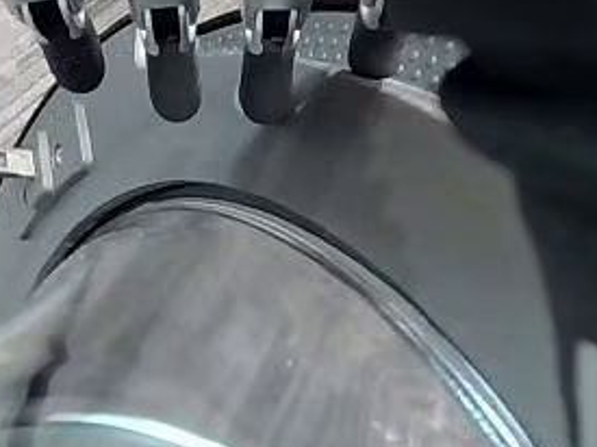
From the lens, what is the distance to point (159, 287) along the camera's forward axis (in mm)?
172

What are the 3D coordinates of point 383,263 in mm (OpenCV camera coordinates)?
(17, 8, 140)

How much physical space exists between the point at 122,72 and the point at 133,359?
3.08 inches

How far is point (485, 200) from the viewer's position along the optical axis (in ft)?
0.433

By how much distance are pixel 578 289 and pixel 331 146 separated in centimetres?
8.3

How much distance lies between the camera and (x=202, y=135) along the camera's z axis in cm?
16.8

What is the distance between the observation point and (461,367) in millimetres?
127

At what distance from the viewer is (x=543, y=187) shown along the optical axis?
68 millimetres

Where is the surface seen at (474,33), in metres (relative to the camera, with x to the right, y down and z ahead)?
(0.016, -0.018, 0.064)

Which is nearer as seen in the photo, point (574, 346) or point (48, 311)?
point (574, 346)

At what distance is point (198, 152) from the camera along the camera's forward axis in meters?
0.169

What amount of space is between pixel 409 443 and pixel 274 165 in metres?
0.066

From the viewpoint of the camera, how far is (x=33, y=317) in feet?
0.589

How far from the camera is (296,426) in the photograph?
15.3cm

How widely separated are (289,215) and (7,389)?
0.087 metres

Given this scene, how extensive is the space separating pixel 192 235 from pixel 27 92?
0.609 m

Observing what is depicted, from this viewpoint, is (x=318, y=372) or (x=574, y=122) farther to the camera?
(x=318, y=372)

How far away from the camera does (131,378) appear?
6.56 inches

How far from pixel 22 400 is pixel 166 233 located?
56 millimetres

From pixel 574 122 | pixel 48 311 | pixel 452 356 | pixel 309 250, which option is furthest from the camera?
pixel 48 311

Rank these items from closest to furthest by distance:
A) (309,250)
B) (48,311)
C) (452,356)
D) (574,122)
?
(574,122) < (452,356) < (309,250) < (48,311)

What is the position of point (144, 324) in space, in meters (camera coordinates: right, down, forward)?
(-0.039, 0.025, 0.170)
